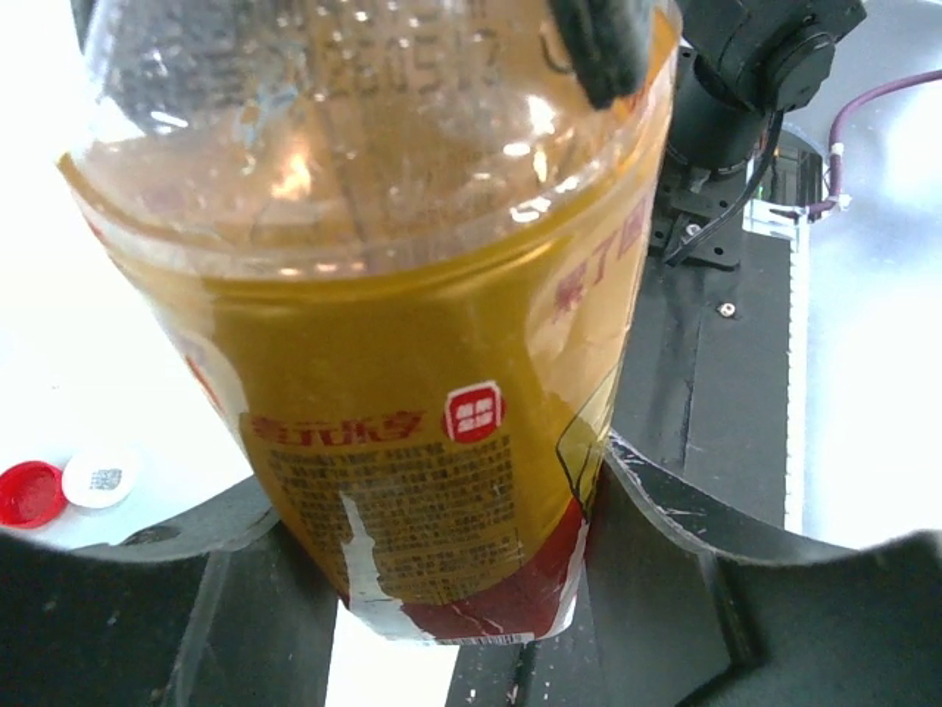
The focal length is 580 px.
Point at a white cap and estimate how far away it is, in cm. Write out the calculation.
Pixel: (99, 477)
Edges: (62, 479), (134, 479)
Size in pixels = 134 - 62 = 72 px
True size ≈ 3.5 cm
Distance from the camera = focal length × true size / size in pixels = 580 × 3.5 / 72 = 28.2 cm
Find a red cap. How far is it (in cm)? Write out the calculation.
Pixel: (34, 501)
Edges: (33, 461), (33, 528)
Size in pixels = 528 - 461 = 67 px
True size ≈ 3.2 cm
Distance from the camera = focal length × true size / size in pixels = 580 × 3.2 / 67 = 27.7 cm
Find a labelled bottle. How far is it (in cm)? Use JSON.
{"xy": [371, 206], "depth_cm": 5.0}
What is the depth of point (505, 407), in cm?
7.1
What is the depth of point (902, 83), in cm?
46.6
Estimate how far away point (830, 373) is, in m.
0.35
